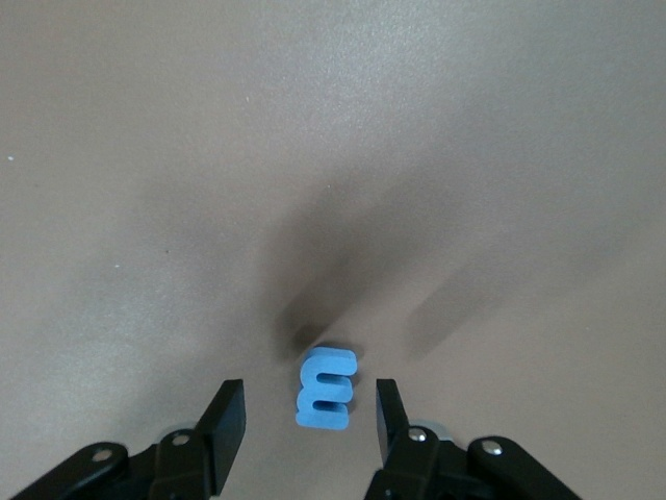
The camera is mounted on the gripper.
Input: From this vantage point, how far off is the spot at (432, 216)? I need it in inches.
Output: 6.5
Input: Please tell me whether the spot at (598, 319) or the spot at (81, 74) is farther from the camera.
Output: spot at (598, 319)
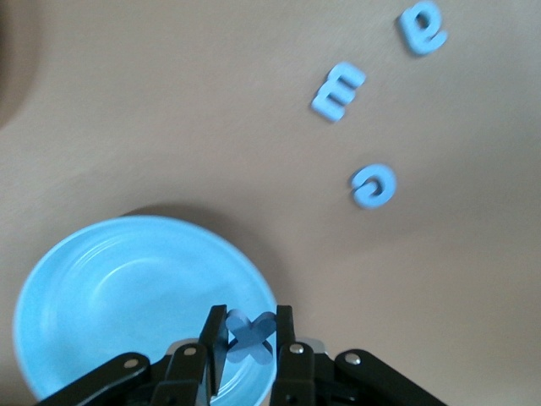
Input: From this vantage point, how far off is the spot at (179, 304)? I need it in inches.
Output: 10.3
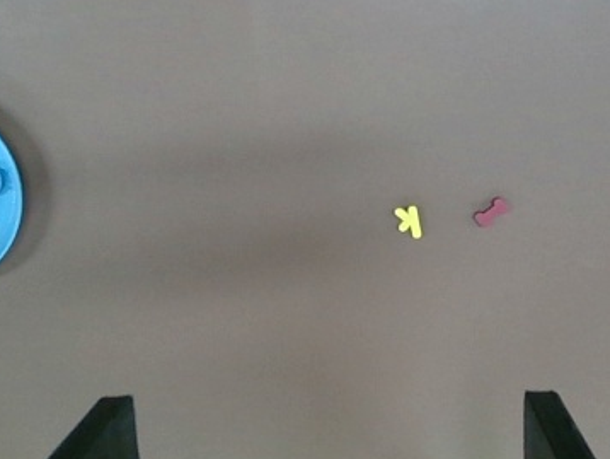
Input: From this vantage point, how far off is the spot at (271, 248)? I need it in inches.
Output: 26.8
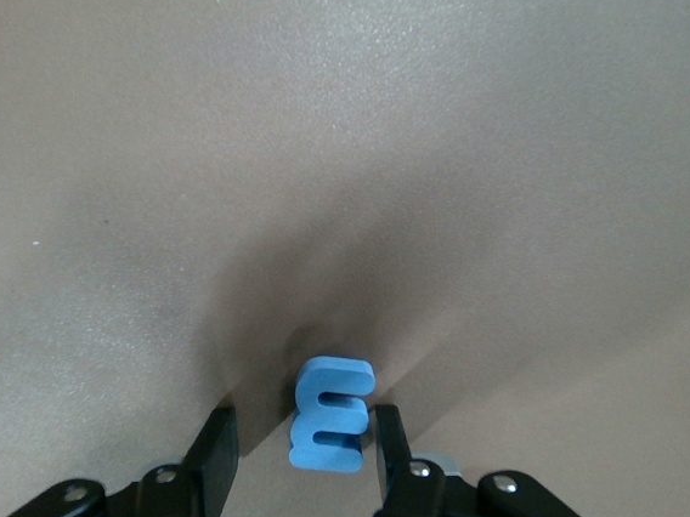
Input: From this vantage point, how far off is the spot at (324, 277)? I need it in inches.
Output: 5.7
